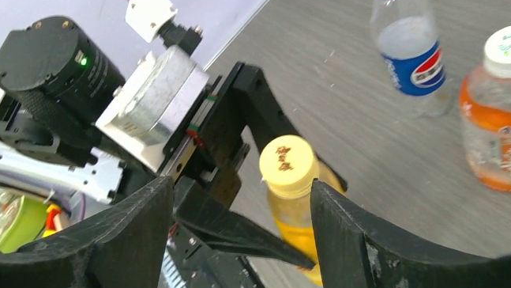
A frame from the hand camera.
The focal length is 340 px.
If the image were rotated 180 degrees, which side of the Pepsi bottle located at column 407, row 44 would the orange drink bottle located at column 510, row 115 be on, left or right? Answer: left
Seen by the camera, which item is not farther left, the orange drink bottle located at column 510, row 115 or the Pepsi bottle located at column 407, row 44? Answer: the orange drink bottle
